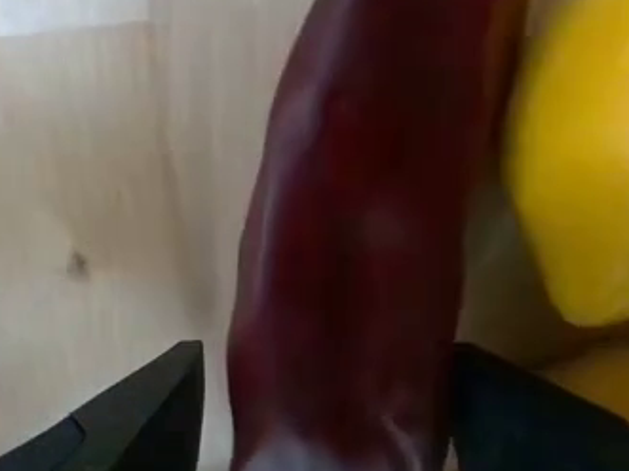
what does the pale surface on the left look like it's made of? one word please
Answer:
wood
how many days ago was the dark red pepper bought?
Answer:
can't tell from the photo
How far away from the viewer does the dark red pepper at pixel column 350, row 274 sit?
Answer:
3 inches
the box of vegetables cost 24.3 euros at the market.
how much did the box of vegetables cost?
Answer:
it cost 24.3 euros.
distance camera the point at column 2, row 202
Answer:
4 inches
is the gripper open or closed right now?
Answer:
open, fingers apart
